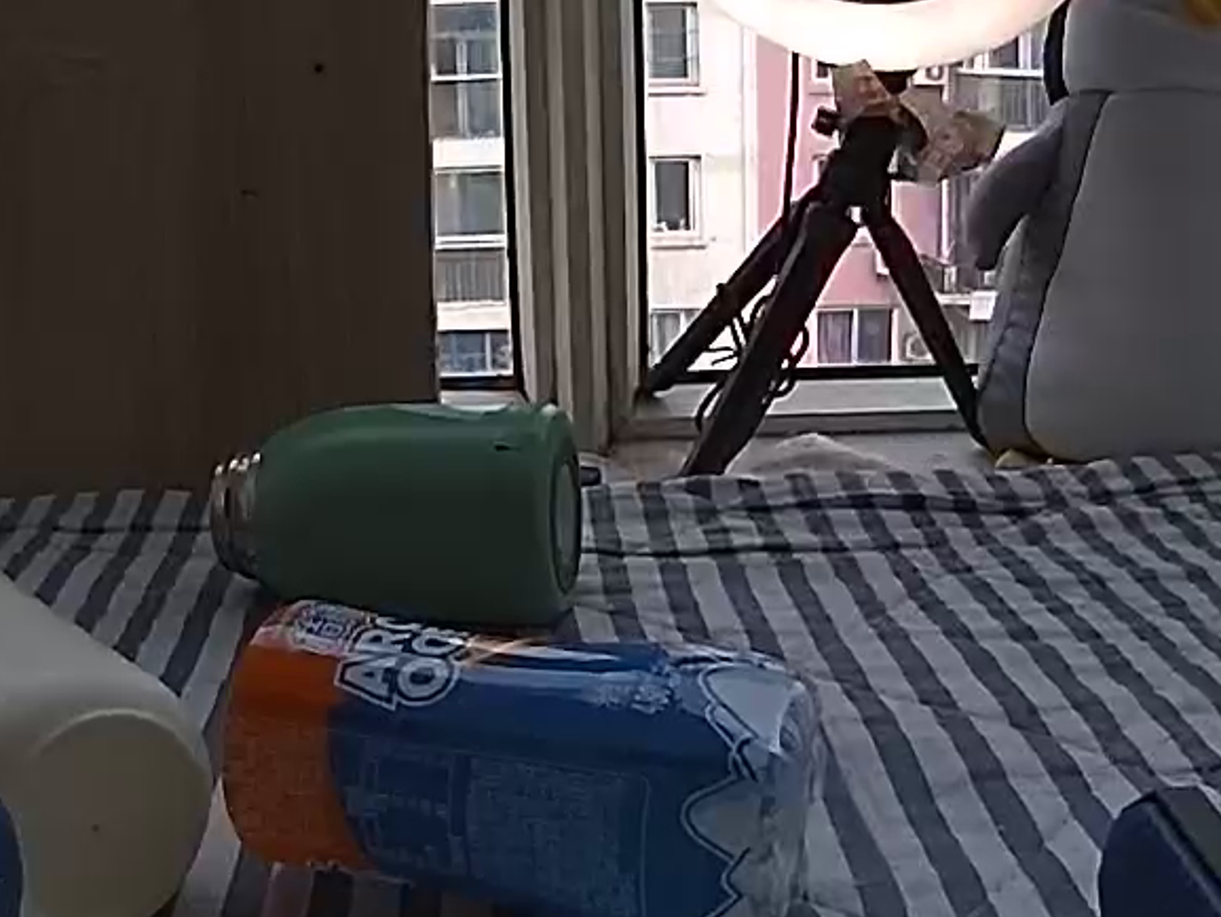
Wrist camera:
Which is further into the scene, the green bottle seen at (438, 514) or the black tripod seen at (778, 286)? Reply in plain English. Seen from the camera, of the green bottle seen at (438, 514) and the black tripod seen at (778, 286) the further one is the black tripod.
